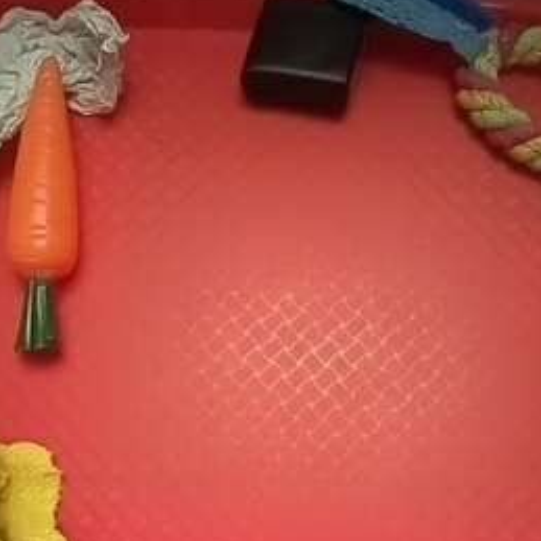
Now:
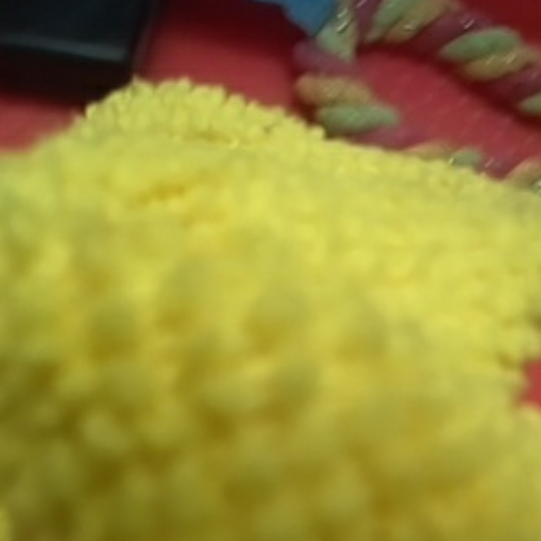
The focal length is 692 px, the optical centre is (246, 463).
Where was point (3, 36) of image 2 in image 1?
[264, 66]
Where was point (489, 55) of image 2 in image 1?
out of view
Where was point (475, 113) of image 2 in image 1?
out of view
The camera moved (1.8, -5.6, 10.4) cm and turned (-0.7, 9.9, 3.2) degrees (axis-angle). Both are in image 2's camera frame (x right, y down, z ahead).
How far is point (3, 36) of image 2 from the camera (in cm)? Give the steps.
Match in image 1: (264, 66)
Lens distortion: too large to triangulate
Depth by eye: about 18.6 cm
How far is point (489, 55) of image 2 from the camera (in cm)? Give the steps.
Match in image 1: out of view, so can't triangulate
Depth by eye: about 21.6 cm
